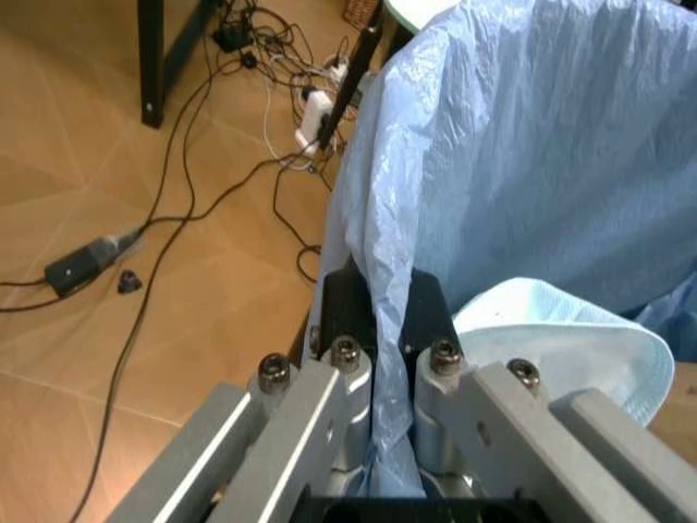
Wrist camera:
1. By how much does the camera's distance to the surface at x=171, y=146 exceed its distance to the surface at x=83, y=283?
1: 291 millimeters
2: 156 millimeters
1
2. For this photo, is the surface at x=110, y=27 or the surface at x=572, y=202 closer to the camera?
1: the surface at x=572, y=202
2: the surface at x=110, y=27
1
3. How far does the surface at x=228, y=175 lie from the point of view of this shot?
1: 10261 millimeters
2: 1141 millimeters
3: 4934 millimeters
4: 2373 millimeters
2
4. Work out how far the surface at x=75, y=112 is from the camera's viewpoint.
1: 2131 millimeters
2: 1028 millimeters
2
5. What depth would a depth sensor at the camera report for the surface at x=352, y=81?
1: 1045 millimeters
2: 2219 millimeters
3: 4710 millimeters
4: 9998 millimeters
1
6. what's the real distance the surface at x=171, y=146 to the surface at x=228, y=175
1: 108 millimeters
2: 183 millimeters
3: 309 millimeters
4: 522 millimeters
2
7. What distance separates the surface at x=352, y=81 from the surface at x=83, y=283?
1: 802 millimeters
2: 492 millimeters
1
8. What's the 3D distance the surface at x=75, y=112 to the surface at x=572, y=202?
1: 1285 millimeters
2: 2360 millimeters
1
